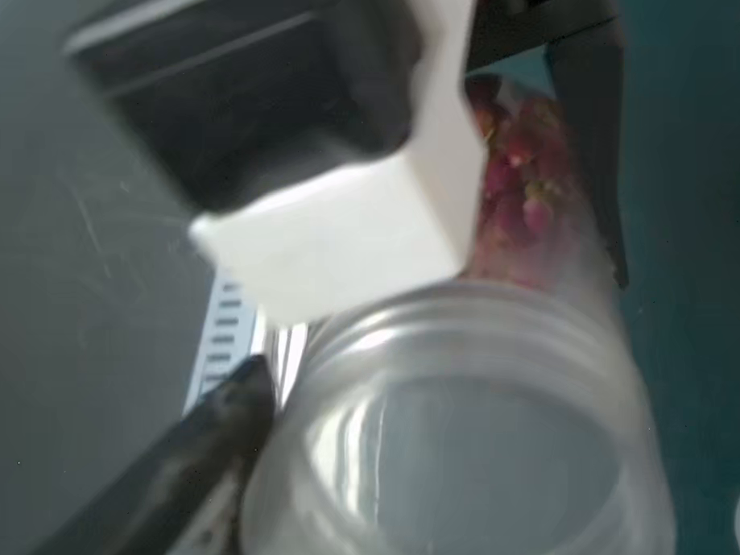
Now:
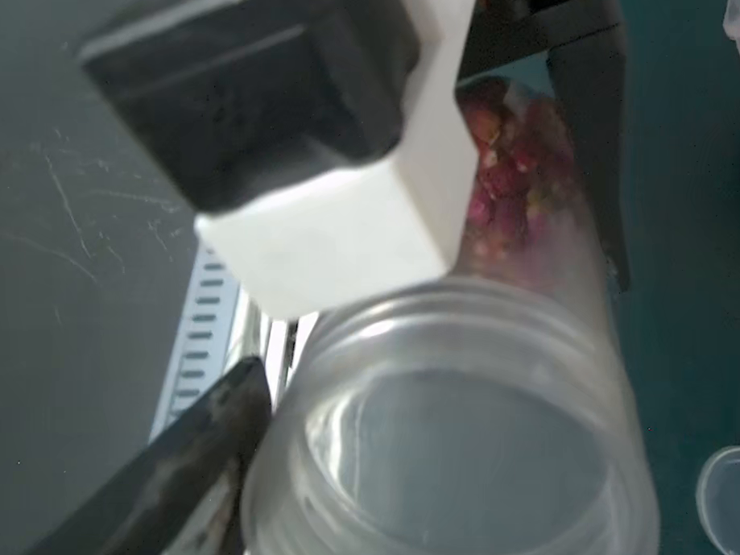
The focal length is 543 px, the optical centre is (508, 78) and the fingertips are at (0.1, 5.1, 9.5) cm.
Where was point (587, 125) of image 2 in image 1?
[585, 121]
